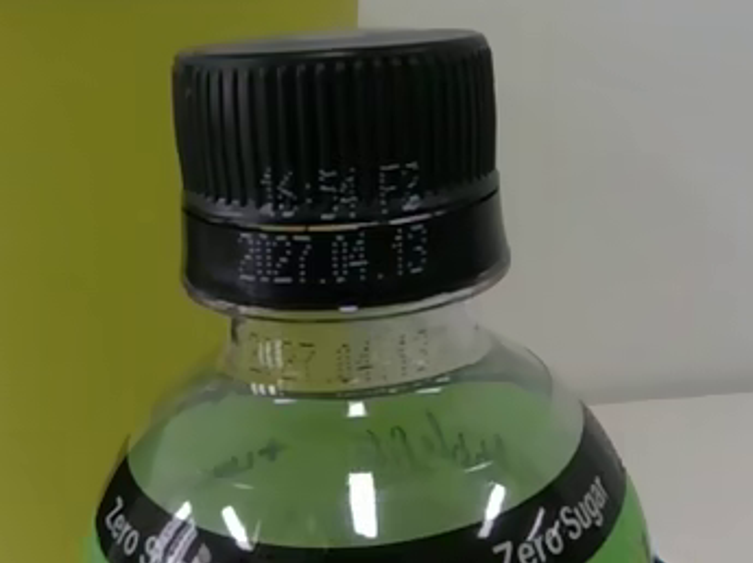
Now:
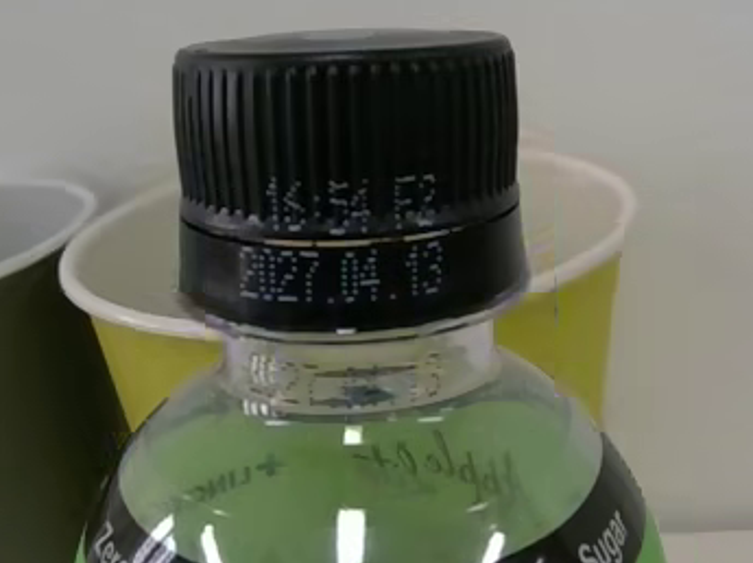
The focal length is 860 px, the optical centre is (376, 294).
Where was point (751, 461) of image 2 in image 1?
[541, 327]
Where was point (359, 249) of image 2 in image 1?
moved
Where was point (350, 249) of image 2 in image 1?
moved
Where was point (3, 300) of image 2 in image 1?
out of view
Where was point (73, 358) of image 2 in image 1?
out of view
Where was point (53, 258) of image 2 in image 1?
out of view
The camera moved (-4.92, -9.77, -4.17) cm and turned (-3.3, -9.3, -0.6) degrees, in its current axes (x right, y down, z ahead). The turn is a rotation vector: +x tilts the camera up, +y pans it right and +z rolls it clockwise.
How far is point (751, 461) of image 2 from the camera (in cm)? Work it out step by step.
Same point in image 1: (541, 327)
Lens distortion: small
Corrected for the turn = (541, 327) rotated by (3.3, 9.3, 0.6) degrees = (692, 280)
Parallax in y = 280 − 461 = -181 px
Pixels from centre = 280 − 294 = -14 px
Depth = (focal length × move down − pixels from centre × move ahead) / parallax = (860 × (-9.77) − (-14) × (-4.17)) / (-181) = (-8402.2 − 58.38) / (-181) = -8460.58 / (-181) = 46.7 cm
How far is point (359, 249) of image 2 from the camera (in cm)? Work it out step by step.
Same point in image 1: it moved, so can't triangulate
Depth by eye ≈ 8.1 cm
